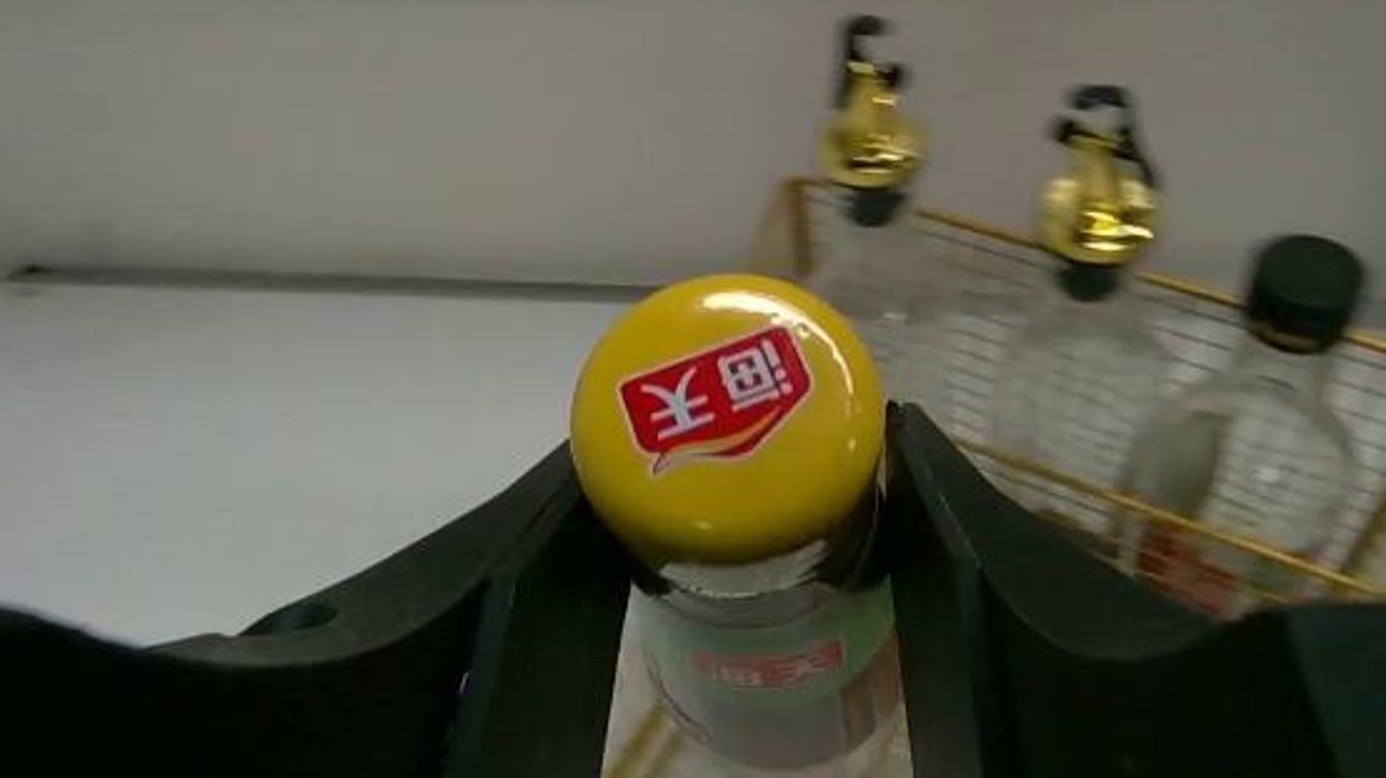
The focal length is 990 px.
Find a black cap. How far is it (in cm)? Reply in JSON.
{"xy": [1307, 278], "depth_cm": 27.1}
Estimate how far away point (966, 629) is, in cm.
6.8
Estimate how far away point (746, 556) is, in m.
0.106
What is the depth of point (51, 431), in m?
0.665
